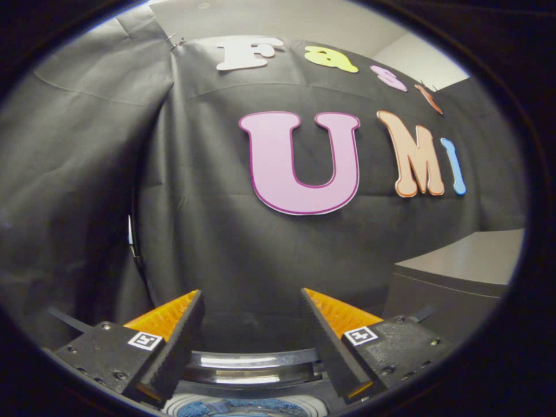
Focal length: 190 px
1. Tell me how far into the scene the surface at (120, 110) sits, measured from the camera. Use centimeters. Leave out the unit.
23.4
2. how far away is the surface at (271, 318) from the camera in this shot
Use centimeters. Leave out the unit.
40.9
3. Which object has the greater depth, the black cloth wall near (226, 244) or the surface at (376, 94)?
surface at (376, 94)
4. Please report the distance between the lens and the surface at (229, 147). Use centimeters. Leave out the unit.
41.9
